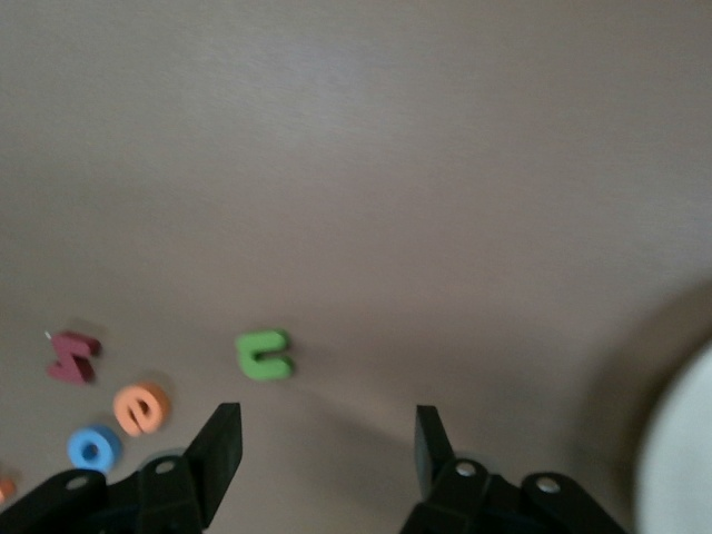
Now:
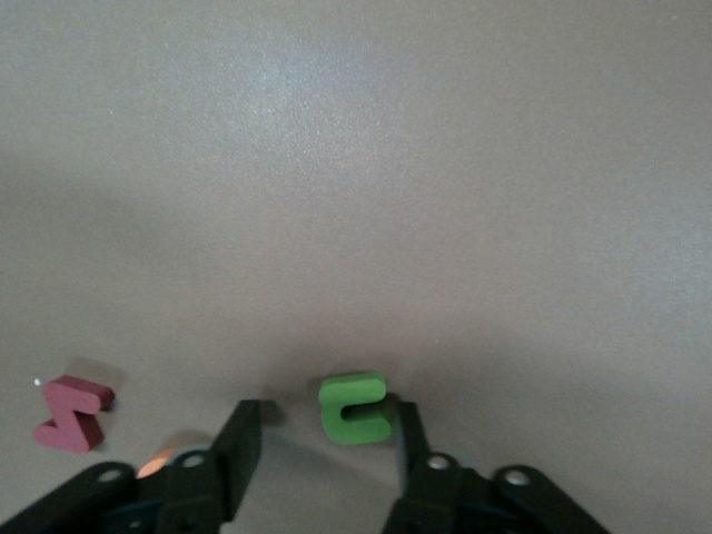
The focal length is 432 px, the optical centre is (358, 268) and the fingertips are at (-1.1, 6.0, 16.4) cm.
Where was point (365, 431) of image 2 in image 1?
[270, 370]
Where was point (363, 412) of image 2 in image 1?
[268, 357]
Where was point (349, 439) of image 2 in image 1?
[260, 376]
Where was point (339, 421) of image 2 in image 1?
[253, 363]
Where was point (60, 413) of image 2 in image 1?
[63, 356]
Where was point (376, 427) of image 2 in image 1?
[278, 368]
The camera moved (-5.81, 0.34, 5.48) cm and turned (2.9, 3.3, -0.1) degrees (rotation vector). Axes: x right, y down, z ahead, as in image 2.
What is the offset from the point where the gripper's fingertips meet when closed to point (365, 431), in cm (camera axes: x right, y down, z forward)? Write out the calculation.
In image 1: (270, 370)
Lens distortion: small
Without the rotation = (270, 370) rotated by (-2.9, -3.3, 0.1) degrees = (242, 395)
Parallax in x = 242 - 365 = -123 px
Pixels from centre = 242 - 358 = -116 px
Depth = (focal length × move right - pixels from centre × move ahead) / parallax = (432 × (-5.81) - (-116) × 5.48) / (-123) = (-2509.92 - (-635.68)) / (-123) = -1874.24 / (-123) = 15.2 cm
Right of the camera = (x - centre x) × depth / focal length = (365 - 358) × 15.2 / 432 = 0.2 cm
Down from the camera = (y - centre y) × depth / focal length = (431 - 268) × 15.2 / 432 = 5.7 cm
From the fingertips = (right, down, depth) - fingertips = (0.2, 5.7, 15.2) - (-1.1, 6.0, 16.4) = (1.3, -0.3, -1.2) cm
Is that point where the fingertips would close? yes
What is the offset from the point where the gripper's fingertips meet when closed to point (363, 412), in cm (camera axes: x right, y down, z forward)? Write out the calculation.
In image 1: (268, 357)
Lens distortion: small
Without the rotation = (268, 357) rotated by (-2.9, -3.3, 0.1) degrees = (240, 381)
Parallax in x = 240 - 363 = -123 px
Pixels from centre = 240 - 358 = -118 px
Depth = (focal length × move right - pixels from centre × move ahead) / parallax = (432 × (-5.81) - (-118) × 5.48) / (-123) = (-2509.92 - (-646.64)) / (-123) = -1863.28 / (-123) = 15.1 cm
Right of the camera = (x - centre x) × depth / focal length = (363 - 358) × 15.1 / 432 = 0.2 cm
Down from the camera = (y - centre y) × depth / focal length = (412 - 268) × 15.1 / 432 = 5.0 cm
From the fingertips = (right, down, depth) - fingertips = (0.2, 5.0, 15.1) - (-1.1, 6.0, 16.4) = (1.3, -1.0, -1.3) cm
Is that point where the fingertips would close? maybe
